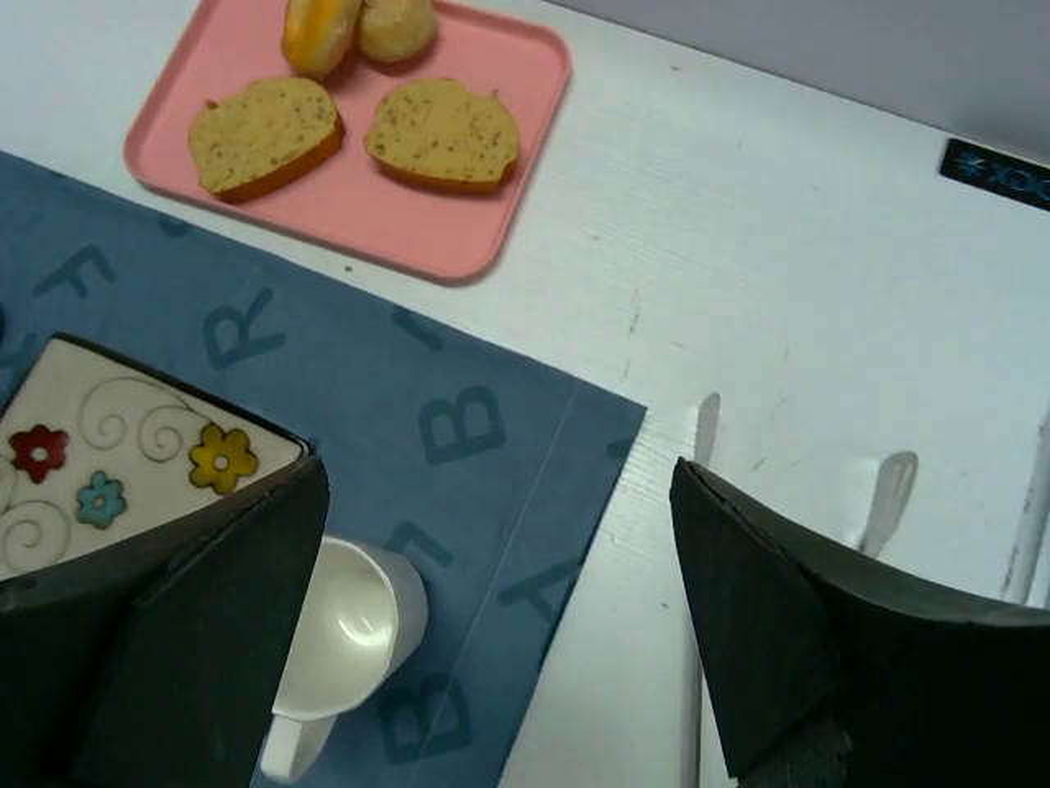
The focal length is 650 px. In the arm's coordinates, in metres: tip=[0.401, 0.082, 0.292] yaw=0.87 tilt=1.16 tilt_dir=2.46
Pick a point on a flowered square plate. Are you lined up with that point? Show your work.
Flowered square plate: pixel (115, 450)
Spot straight below the gripper: (535, 545)
Error right in the picture ≈ -0.285 m
Error up in the picture ≈ 0.059 m
Picture right, in the arm's axes = (cos(yaw), sin(yaw)) = (cos(0.87), sin(0.87)) = (0.645, 0.764)
Picture up, in the arm's axes = (-sin(yaw), cos(yaw)) = (-0.764, 0.645)
Move = error right × picture right + error up × picture up = -0.285 × (0.645, 0.764) + 0.059 × (-0.764, 0.645) = (-0.229, -0.180) m
Target = tip + move = (0.401, 0.082) + (-0.229, -0.180) = (0.172, -0.098) m
Distance to move = √((-0.229)² + (-0.180)²) = 0.291 m
Lined up (within 0.02 m)? 0.291 ≥ 0.02, so no
